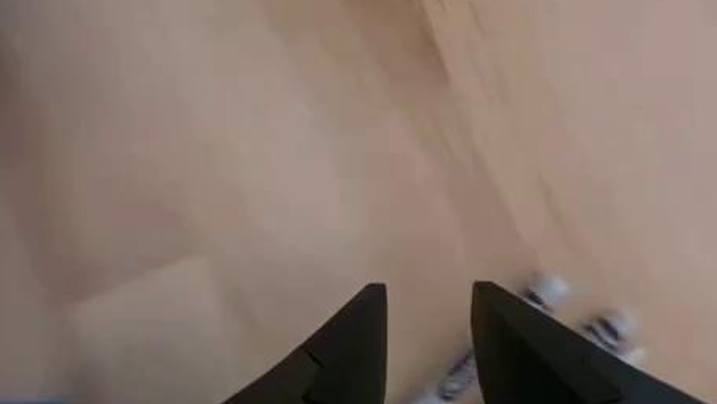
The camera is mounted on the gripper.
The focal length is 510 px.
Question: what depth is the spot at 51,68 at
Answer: I'd say 16.9 cm.

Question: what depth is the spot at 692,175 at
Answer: I'd say 15.8 cm.

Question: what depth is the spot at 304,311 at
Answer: I'd say 15.5 cm.

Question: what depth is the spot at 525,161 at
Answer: I'd say 16.0 cm.

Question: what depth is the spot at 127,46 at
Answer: I'd say 17.0 cm.

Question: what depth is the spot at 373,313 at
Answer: I'd say 8.8 cm.

